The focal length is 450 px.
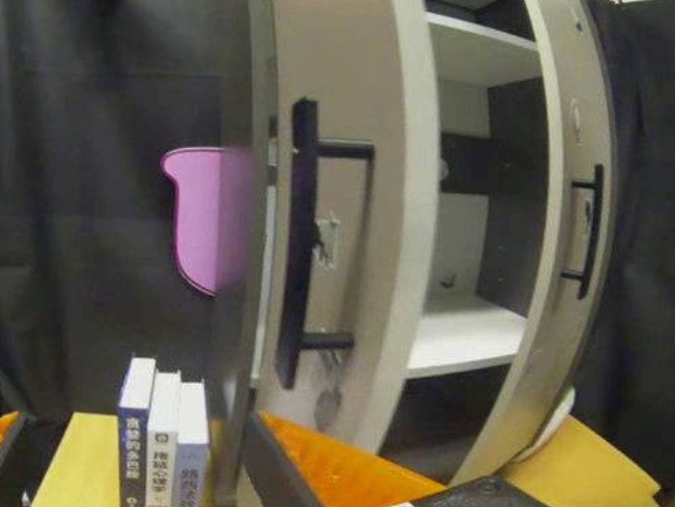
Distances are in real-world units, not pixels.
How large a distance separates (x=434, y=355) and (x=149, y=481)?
0.406 m

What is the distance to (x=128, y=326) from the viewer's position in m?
0.720

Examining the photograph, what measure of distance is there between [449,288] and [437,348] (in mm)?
287

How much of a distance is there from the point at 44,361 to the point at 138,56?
2.172 feet

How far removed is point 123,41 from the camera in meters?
0.596

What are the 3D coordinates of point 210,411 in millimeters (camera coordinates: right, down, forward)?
(-166, 264, 584)

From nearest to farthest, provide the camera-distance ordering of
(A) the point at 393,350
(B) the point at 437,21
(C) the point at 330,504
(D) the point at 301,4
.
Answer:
(C) the point at 330,504
(A) the point at 393,350
(D) the point at 301,4
(B) the point at 437,21

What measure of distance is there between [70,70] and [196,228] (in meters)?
0.384

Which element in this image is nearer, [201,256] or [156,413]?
[156,413]

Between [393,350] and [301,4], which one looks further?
[301,4]

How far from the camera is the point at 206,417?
1.625 feet

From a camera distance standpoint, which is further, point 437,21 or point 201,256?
point 201,256

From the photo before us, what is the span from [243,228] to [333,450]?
0.326 meters

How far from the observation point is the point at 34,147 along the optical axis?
0.573 m

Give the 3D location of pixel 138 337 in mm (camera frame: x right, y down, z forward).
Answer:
(-355, 183, 733)

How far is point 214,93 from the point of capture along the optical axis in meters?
0.682

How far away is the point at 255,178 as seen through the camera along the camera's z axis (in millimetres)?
373

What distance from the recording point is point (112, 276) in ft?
2.250

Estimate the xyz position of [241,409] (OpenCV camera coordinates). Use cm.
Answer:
(-8.8, 18.6, 43.2)

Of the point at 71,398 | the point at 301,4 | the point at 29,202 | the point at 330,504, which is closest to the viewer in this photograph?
the point at 330,504

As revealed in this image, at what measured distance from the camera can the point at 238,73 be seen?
44.9 cm

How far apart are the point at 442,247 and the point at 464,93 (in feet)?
1.037

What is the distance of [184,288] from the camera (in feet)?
2.443
